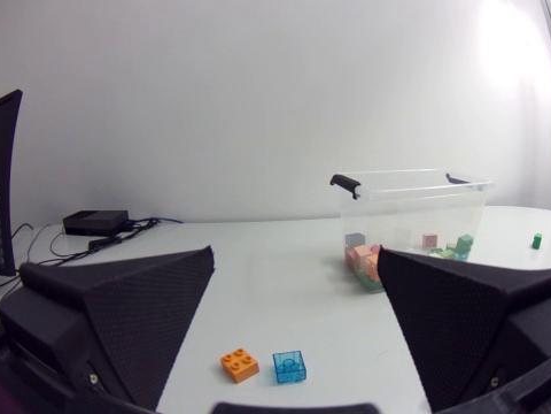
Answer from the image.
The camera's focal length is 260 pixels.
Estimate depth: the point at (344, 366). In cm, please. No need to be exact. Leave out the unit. 26
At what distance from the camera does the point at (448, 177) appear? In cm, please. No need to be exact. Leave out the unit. 48
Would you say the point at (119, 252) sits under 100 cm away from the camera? Yes.
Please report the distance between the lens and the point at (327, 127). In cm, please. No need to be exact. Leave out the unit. 75
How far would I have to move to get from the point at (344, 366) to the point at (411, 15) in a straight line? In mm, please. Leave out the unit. 993
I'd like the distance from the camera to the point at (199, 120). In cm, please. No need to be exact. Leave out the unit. 75
